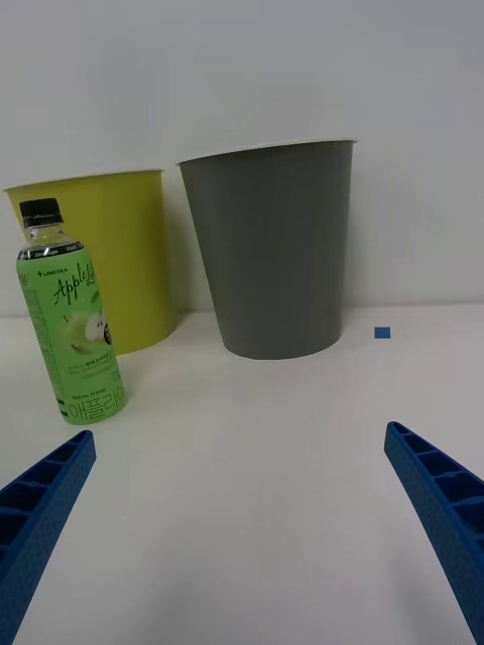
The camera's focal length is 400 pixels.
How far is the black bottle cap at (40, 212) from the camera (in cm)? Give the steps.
Physical size ≈ 2.0 cm
Edges: (39, 200), (42, 225)
Apparent size = √((42 - 39)² + (225 - 200)²) = 25 px
Distance from the camera = focal length × physical size / apparent size = 400 × 2.0 / 25 = 32.0 cm
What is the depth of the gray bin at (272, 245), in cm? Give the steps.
Physical size ≈ 23.0 cm
Edges: (265, 147), (292, 357)
Apparent size = √((292 - 265)² + (357 - 147)²) = 212 px
Distance from the camera = focal length × physical size / apparent size = 400 × 23.0 / 212 = 43.4 cm
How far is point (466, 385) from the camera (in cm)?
36.8
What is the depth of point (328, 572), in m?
0.212
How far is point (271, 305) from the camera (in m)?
0.442
